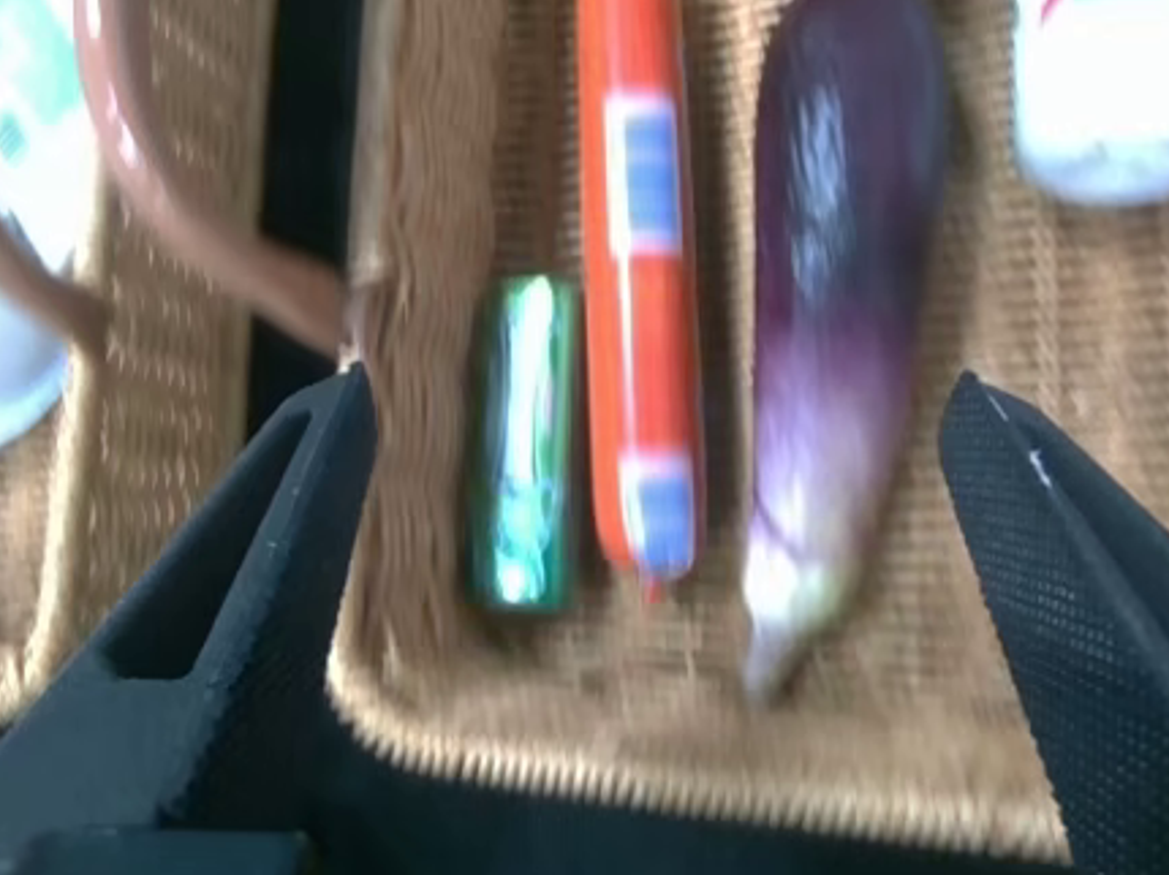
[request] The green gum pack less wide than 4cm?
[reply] Yes.
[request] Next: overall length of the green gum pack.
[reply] 8.7cm.
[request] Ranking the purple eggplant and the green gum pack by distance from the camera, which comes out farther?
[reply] The green gum pack.
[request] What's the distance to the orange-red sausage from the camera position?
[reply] 21.7cm.
